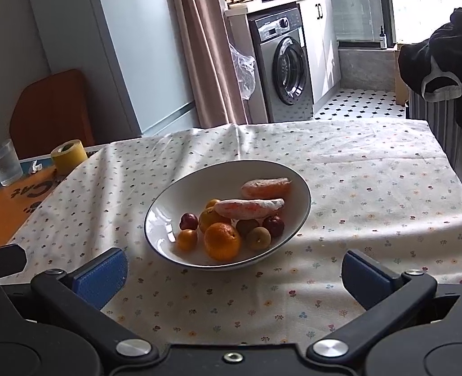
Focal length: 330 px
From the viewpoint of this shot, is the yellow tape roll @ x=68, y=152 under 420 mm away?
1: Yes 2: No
2
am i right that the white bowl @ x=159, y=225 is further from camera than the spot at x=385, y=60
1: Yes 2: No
2
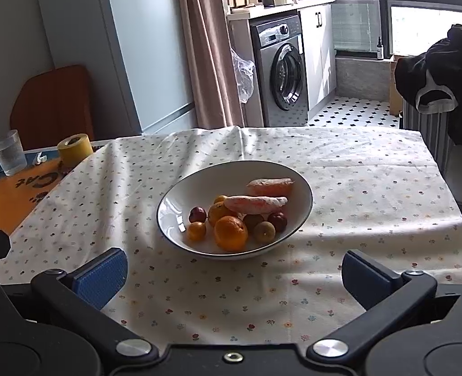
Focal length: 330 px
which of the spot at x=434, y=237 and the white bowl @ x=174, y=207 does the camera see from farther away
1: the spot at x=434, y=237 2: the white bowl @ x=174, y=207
2
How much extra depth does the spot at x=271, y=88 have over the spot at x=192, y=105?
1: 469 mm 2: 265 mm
1
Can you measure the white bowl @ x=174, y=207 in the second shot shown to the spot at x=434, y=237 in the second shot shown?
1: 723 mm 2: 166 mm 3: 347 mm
3
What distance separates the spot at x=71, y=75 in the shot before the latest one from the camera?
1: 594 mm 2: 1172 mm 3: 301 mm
2
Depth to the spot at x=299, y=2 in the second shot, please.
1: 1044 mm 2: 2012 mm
2
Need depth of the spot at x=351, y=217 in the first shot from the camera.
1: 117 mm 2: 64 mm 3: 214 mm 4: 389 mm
4
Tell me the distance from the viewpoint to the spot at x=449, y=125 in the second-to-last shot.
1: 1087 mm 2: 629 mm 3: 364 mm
1
